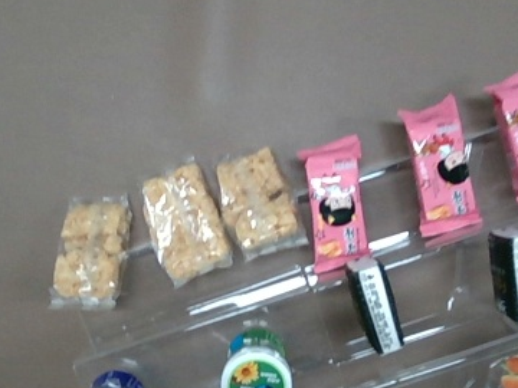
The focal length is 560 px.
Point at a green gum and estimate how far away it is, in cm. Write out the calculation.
Location: (258, 375)
Edge pixels: (221, 386), (287, 363)
Span in pixels = sqrt((287 - 221)**2 + (386 - 363)**2) = 70 px
Real span ~ 5.5 cm
Distance = focal length * real span / span in pixels = 560 * 5.5 / 70 = 44.0 cm
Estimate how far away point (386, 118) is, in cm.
57.2
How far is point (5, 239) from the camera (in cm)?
58.2
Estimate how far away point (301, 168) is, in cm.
57.8
